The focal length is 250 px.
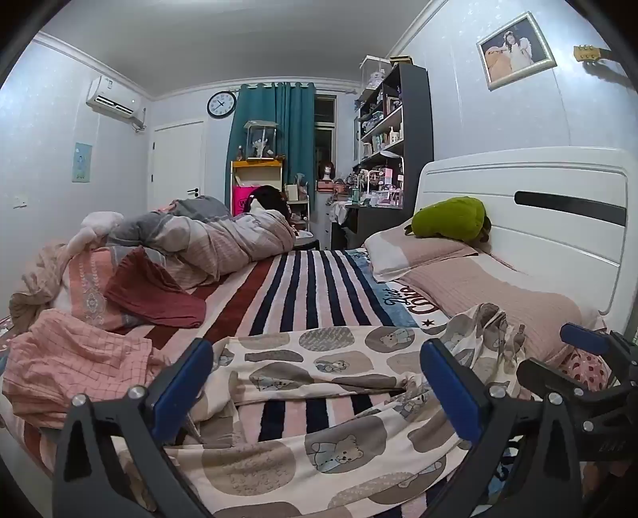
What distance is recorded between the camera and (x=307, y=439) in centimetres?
25.2

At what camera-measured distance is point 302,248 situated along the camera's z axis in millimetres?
1981

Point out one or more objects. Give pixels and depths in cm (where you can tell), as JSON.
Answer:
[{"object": "white headboard", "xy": [538, 207]}, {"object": "dark red cloth", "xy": [155, 295], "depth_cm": 57.6}, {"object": "green plush", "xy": [450, 217], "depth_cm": 90.8}, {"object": "pink checked garment", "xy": [75, 358]}, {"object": "rolled quilt", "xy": [223, 239], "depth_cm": 90.8}, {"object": "striped blanket", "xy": [303, 287], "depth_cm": 89.4}]

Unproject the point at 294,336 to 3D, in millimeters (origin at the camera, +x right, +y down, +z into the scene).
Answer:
(-51, 159, 550)

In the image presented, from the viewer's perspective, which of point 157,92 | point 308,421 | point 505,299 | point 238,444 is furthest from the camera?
point 157,92

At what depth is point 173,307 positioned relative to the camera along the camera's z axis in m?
0.590

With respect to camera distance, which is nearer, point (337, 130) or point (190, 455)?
point (190, 455)

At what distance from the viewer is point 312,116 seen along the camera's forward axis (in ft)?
8.868

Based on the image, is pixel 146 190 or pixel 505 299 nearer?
pixel 505 299

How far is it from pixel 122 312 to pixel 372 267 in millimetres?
948

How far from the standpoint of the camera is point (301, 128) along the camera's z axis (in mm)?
2735

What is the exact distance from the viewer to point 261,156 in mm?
2673

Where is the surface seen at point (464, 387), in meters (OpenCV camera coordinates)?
(0.053, 0.043, 0.069)

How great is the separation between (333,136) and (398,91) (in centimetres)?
144.6

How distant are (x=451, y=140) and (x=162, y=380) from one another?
1.789 m

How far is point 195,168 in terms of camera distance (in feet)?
9.230

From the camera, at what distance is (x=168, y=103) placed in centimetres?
244.9

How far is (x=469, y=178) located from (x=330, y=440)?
129.0 cm
